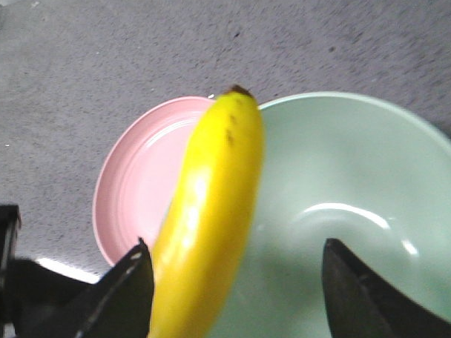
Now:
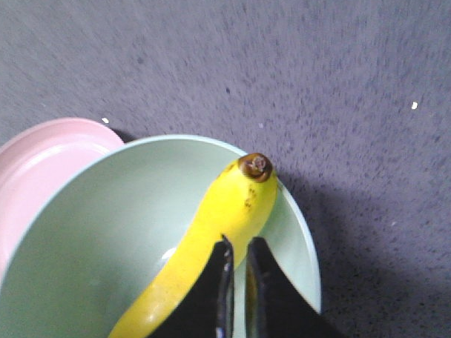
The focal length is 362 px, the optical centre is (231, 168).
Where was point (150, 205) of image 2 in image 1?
[269, 170]
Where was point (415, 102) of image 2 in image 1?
out of view
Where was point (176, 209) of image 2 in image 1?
[296, 172]
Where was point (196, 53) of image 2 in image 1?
[294, 15]
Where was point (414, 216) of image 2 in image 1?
out of view
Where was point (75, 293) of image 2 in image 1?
hidden
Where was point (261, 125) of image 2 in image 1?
[374, 79]
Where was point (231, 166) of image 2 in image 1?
moved
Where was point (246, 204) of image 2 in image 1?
moved
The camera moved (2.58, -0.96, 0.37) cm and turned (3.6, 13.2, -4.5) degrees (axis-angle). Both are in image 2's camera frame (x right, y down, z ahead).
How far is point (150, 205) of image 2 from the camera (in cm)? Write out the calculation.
In image 1: (269, 170)
Lens distortion: small
Without the rotation = (269, 170) rotated by (-3.6, -13.2, 4.5) degrees = (184, 193)
Shift in x = 184 - 150 = 34 px
Pixels from centre = 184 - 231 = -47 px
Depth = (focal length * move right - pixels from centre * move ahead) / shift = (362 * 2.58 - (-47) * 0.37) / 34 = (933.96 - (-17.39)) / 34 = 951.35 / 34 = 28.0 cm
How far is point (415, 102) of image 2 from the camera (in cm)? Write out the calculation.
In image 1: out of view, so can't triangulate
Depth: about 32.1 cm
